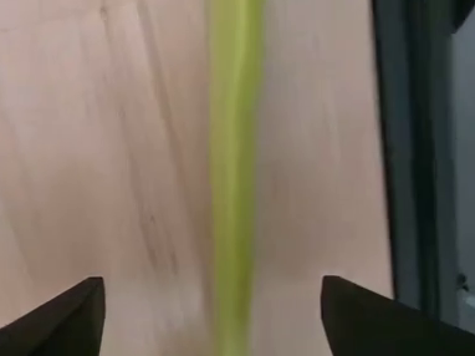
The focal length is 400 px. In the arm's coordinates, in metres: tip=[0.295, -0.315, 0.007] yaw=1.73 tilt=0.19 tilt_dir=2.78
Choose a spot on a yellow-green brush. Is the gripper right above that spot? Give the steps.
Yellow-green brush: pixel (231, 187)
Spot straight below the gripper: (216, 298)
Error right in the picture ≈ 0.003 m
Error up in the picture ≈ 0.030 m
Picture right, in the arm's axes = (cos(yaw), sin(yaw)) = (cos(1.73), sin(1.73)) = (-0.159, 0.987)
Picture up, in the arm's axes = (-sin(yaw), cos(yaw)) = (-0.987, -0.159)
Move = error right * picture right + error up * picture up = 0.003 * (-0.159, 0.987) + 0.030 * (-0.987, -0.159) = (-0.030, -0.002) m
New position = tip + move = (0.295, -0.315) + (-0.030, -0.002) = (0.265, -0.317) m
Length of the move = sqrt((-0.030)^2 + (-0.002)^2) = 0.030 m
Lined up (within 0.02 m)? 0.030 >= 0.02, so no
